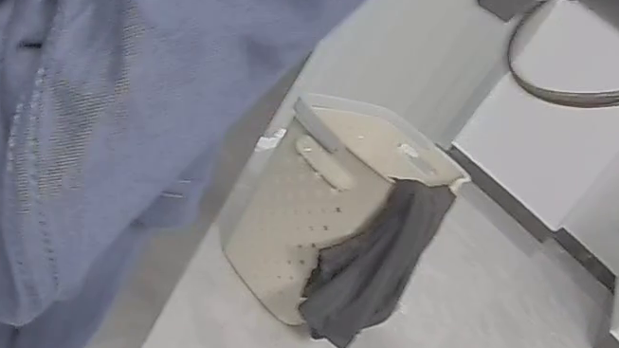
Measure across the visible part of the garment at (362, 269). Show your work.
Real span: about 28.1 cm
Edge pixels: (325, 339), (411, 180)
Span in pixels = sqrt((411 - 325)^2 + (339 - 180)^2) = 181 px
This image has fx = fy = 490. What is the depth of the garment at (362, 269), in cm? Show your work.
Depth = focal length * real span / span in pixels = 490 * 28.1 / 181 = 76.1 cm
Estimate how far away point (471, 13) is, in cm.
178.6
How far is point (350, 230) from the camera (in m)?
0.76
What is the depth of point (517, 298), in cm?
158.2
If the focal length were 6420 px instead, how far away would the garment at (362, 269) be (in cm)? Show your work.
Depth = focal length * real span / span in pixels = 6420 * 28.1 / 181 = 996.7 cm
